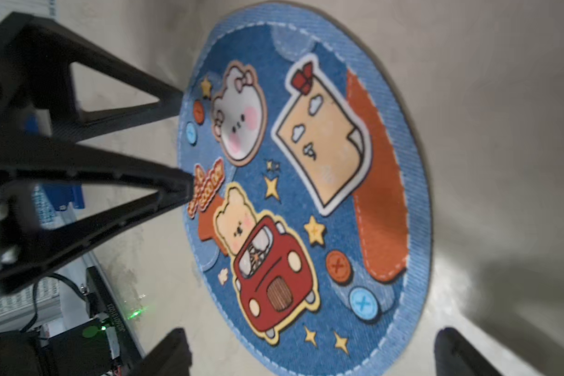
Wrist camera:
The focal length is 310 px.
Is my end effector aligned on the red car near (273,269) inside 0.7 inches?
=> Nope
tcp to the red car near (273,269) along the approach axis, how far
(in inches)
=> 2.8
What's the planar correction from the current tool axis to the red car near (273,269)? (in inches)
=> left by 0.9 and down by 1.3
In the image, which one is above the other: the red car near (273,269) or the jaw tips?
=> The red car near (273,269)
